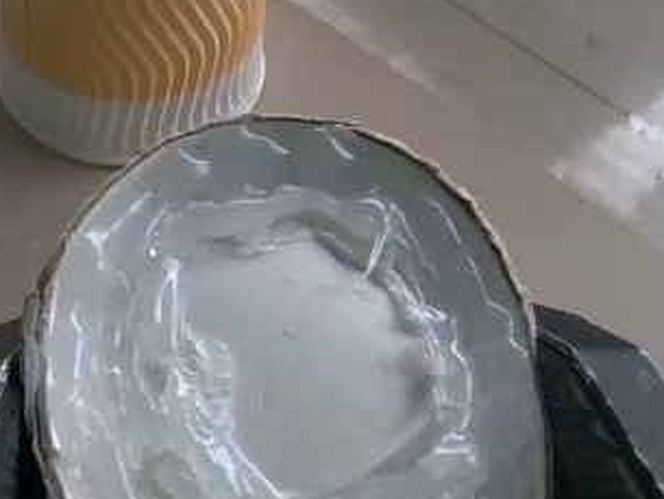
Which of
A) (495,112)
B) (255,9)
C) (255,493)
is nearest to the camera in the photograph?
(255,493)

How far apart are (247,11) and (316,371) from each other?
12.4 centimetres

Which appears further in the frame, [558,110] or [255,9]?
[558,110]

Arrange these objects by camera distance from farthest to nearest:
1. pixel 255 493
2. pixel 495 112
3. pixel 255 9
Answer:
pixel 495 112 > pixel 255 9 > pixel 255 493

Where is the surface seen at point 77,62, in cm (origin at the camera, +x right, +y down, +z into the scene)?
(-5.5, -4.0, 17.8)

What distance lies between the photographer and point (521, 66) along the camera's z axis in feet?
0.811

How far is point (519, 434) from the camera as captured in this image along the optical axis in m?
0.084

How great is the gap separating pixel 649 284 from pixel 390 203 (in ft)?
0.417

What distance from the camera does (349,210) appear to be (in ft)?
0.319

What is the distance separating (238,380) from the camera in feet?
0.277

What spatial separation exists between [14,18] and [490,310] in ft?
0.446

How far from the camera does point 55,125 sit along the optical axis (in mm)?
191

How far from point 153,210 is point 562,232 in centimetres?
14.1

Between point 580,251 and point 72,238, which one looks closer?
point 72,238

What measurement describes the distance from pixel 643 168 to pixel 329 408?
170 mm

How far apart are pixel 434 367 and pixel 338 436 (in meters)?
0.012

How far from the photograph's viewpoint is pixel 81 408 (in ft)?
0.251

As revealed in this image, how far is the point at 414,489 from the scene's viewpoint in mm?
81

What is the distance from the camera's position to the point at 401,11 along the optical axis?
252 mm

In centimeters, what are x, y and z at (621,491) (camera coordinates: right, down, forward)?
(2.3, 2.0, 7.4)

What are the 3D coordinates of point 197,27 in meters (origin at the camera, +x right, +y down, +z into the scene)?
(-0.029, -0.048, 0.182)

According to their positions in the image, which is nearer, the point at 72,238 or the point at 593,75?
the point at 72,238

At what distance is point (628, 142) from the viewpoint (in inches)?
9.29
